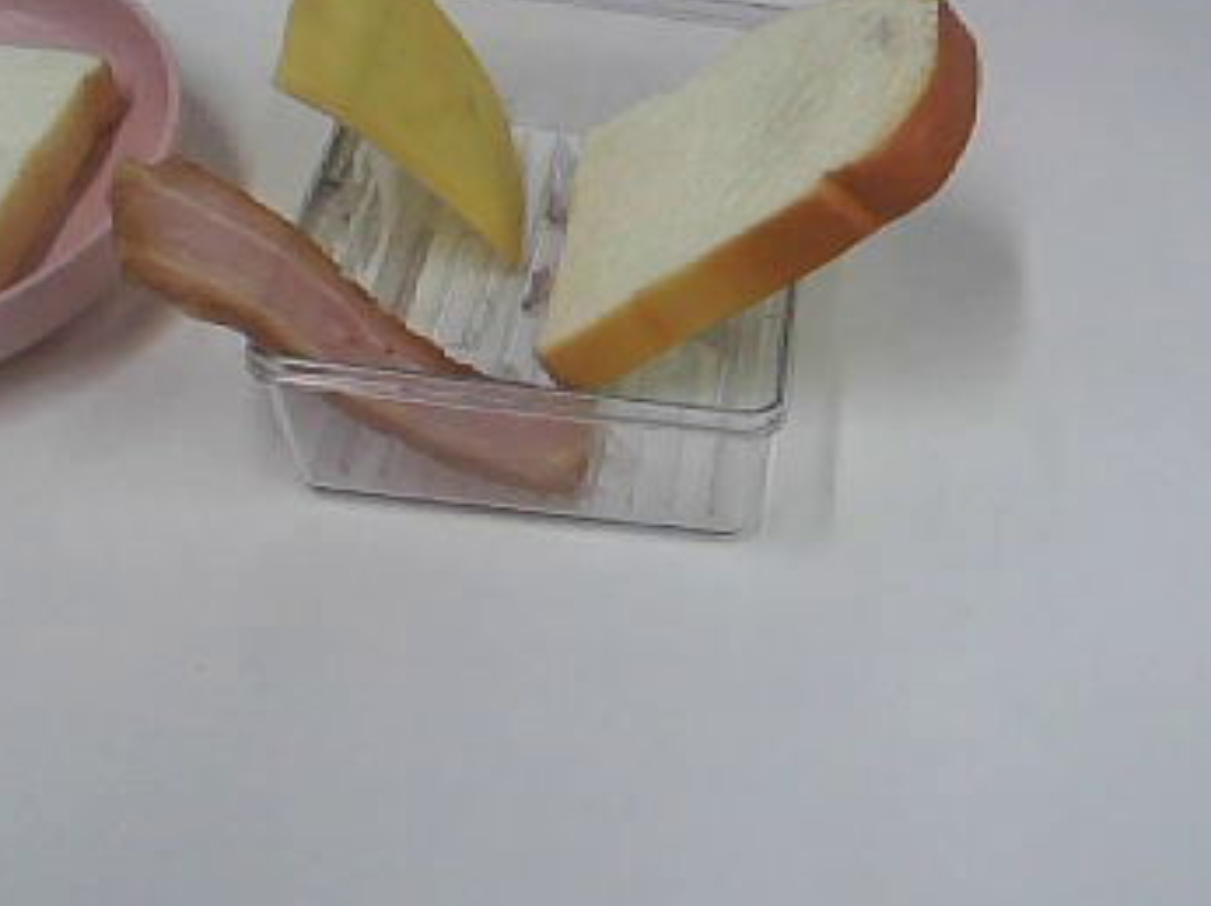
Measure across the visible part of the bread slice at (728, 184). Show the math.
True size ≈ 13.1 cm
Endpoints: (550, 295), (969, 35)
Apparent size = √((969 − 550)² + (295 − 35)²) = 493 px
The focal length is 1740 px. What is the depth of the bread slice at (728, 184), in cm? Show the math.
Depth = focal length × true size ÷ apparent size = 1740 × 13.1 ÷ 493 = 46.2 cm
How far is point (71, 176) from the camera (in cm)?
50.7
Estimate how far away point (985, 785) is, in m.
0.42
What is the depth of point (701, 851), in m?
0.40
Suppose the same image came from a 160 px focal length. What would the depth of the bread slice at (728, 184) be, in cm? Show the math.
Depth = focal length × true size ÷ apparent size = 160 × 13.1 ÷ 493 = 4.3 cm
